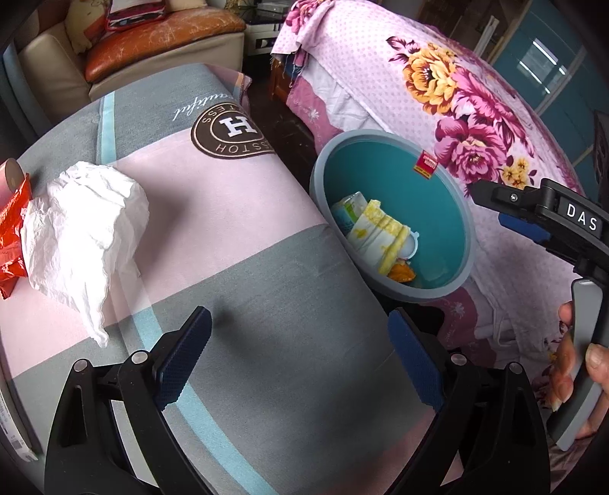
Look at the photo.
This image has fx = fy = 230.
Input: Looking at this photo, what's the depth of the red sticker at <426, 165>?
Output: 30.0 centimetres
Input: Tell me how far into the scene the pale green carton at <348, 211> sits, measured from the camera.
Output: 30.9 centimetres
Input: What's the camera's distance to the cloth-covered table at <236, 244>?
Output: 13.8 centimetres
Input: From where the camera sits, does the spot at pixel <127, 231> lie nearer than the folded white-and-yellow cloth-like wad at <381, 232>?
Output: yes
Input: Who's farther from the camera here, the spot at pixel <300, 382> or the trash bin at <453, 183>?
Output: the trash bin at <453, 183>
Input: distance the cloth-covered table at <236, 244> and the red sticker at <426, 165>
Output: 30.9 centimetres
